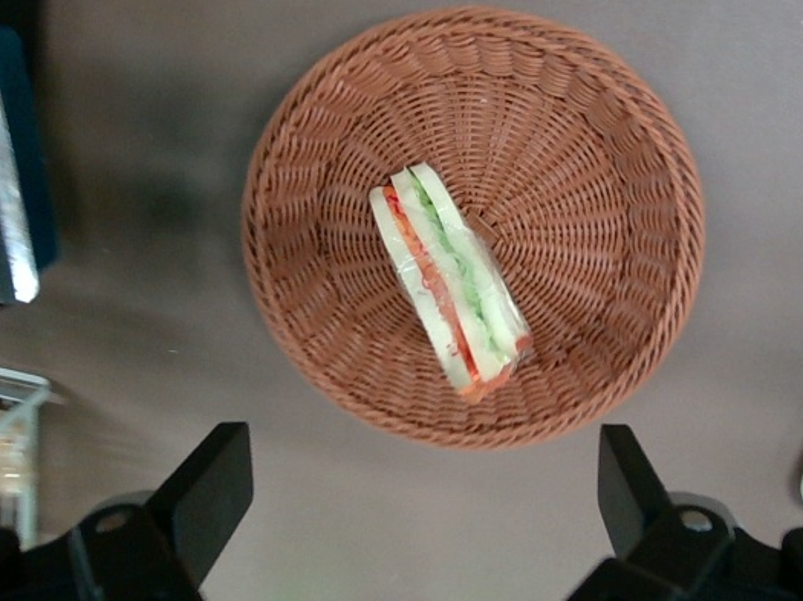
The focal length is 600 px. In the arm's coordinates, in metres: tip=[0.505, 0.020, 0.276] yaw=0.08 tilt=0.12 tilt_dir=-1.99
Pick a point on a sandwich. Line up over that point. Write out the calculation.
Sandwich: pixel (447, 272)
Where the gripper would land: (471, 235)
Offset right in the picture ~ -0.013 m
Offset up in the picture ~ -0.017 m
Picture right, in the arm's axes = (cos(yaw), sin(yaw)) = (cos(0.08), sin(0.08)) = (0.997, 0.080)
Picture up, in the arm's axes = (-sin(yaw), cos(yaw)) = (-0.080, 0.997)
Move = offset right * picture right + offset up * picture up = -0.013 * (0.997, 0.080) + (-0.017) * (-0.080, 0.997) = (-0.012, -0.018) m
New position = tip + move = (0.505, 0.020) + (-0.012, -0.018) = (0.493, 0.002) m
Length of the move = sqrt((-0.012)**2 + (-0.018)**2) = 0.022 m
Lined up before moving (within 0.02 m)? 0.022 >= 0.02, so no
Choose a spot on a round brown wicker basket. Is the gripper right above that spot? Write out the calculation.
Round brown wicker basket: pixel (623, 159)
Where the gripper would land: (471, 235)
Offset right in the picture ~ 0.098 m
Offset up in the picture ~ 0.040 m
Picture right, in the arm's axes = (cos(yaw), sin(yaw)) = (cos(0.08), sin(0.08)) = (0.997, 0.080)
Picture up, in the arm's axes = (-sin(yaw), cos(yaw)) = (-0.080, 0.997)
Move = offset right * picture right + offset up * picture up = 0.098 * (0.997, 0.080) + 0.040 * (-0.080, 0.997) = (0.095, 0.048) m
New position = tip + move = (0.505, 0.020) + (0.095, 0.048) = (0.600, 0.068) m
Length of the move = sqrt(0.095**2 + 0.048**2) = 0.106 m
Lined up (within 0.02 m)? 0.106 >= 0.02, so no
